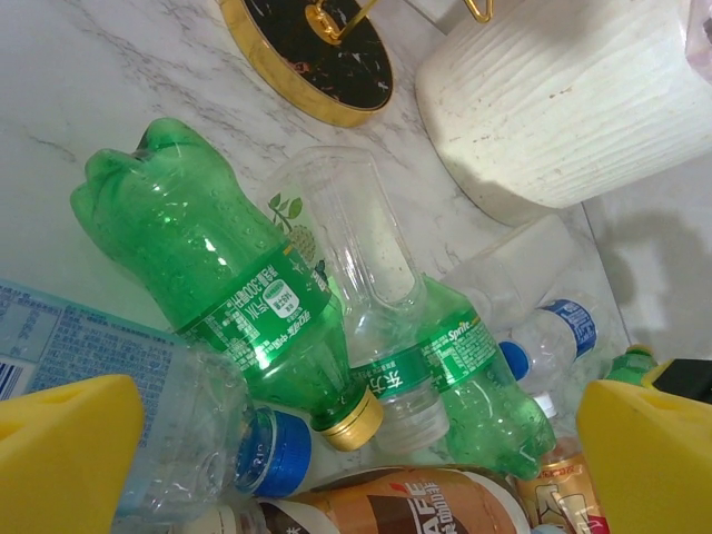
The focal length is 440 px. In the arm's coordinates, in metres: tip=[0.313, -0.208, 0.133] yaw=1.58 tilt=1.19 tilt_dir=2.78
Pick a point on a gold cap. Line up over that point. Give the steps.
Gold cap: pixel (353, 422)
Going straight down, the gripper lands at: (211, 436)
Gap right in the picture ≈ 0.069 m
Gap up in the picture ≈ 0.015 m
Picture right, in the arm's axes = (cos(yaw), sin(yaw)) = (cos(1.58), sin(1.58)) = (-0.009, 1.000)
Picture up, in the arm's axes = (-sin(yaw), cos(yaw)) = (-1.000, -0.009)
Move = gap right × picture right + gap up × picture up = 0.069 × (-0.009, 1.000) + 0.015 × (-1.000, -0.009) = (-0.016, 0.069) m
Goal = tip + move = (0.313, -0.208) + (-0.016, 0.069) = (0.297, -0.139) m
Length of the move = √((-0.016)² + 0.069²) = 0.071 m
Lined up to begin with (within 0.02 m)? 0.071 ≥ 0.02, so no
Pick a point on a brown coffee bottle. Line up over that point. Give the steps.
Brown coffee bottle: pixel (412, 502)
Going straight down, the gripper lands at: (211, 436)
Gap right in the picture ≈ 0.093 m
Gap up in the picture ≈ -0.017 m
Picture right, in the arm's axes = (cos(yaw), sin(yaw)) = (cos(1.58), sin(1.58)) = (-0.009, 1.000)
Picture up, in the arm's axes = (-sin(yaw), cos(yaw)) = (-1.000, -0.009)
Move = gap right × picture right + gap up × picture up = 0.093 × (-0.009, 1.000) + (-0.017) × (-1.000, -0.009) = (0.016, 0.093) m
Goal = tip + move = (0.313, -0.208) + (0.016, 0.093) = (0.329, -0.115) m
Length of the move = √(0.016² + 0.093²) = 0.094 m
Lined up to begin with (within 0.02 m)? 0.094 ≥ 0.02, so no
